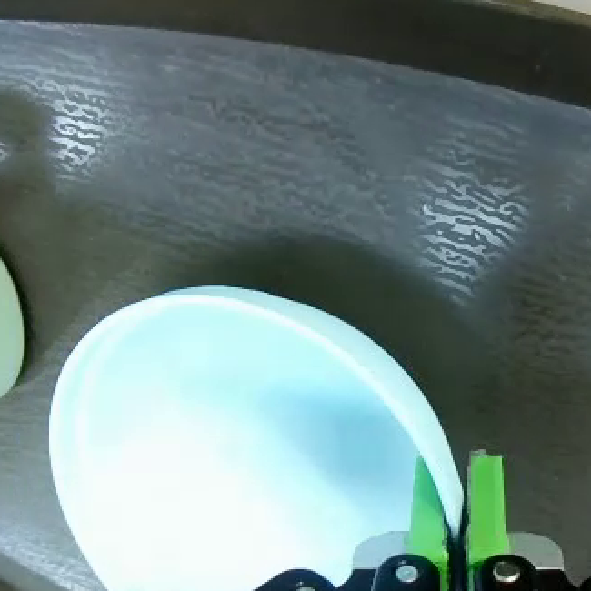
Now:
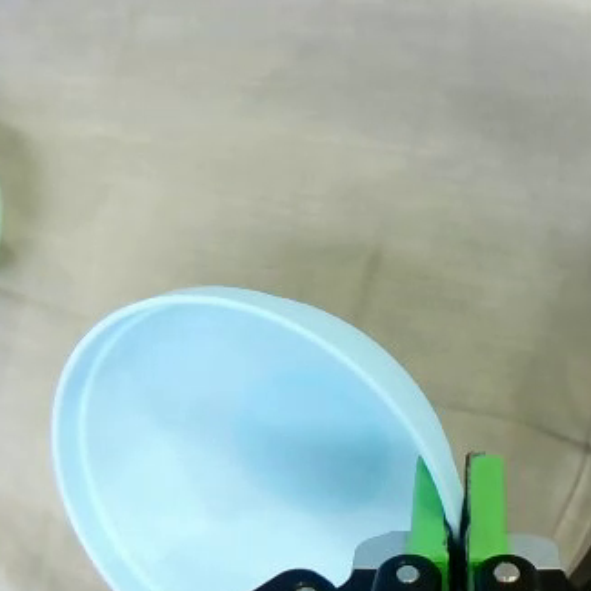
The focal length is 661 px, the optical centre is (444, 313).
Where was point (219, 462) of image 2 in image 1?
out of view
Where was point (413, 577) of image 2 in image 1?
on the gripper
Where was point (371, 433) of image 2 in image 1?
out of view
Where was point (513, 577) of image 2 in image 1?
on the gripper
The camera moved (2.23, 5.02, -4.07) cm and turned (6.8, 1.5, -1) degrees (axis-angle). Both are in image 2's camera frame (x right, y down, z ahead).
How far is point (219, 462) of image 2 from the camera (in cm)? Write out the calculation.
In image 1: out of view, so can't triangulate
Estimated depth ≈ 16.9 cm
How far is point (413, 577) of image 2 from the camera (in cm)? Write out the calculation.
In image 1: it moves with the camera, so can't triangulate
Estimated depth ≈ 10.4 cm
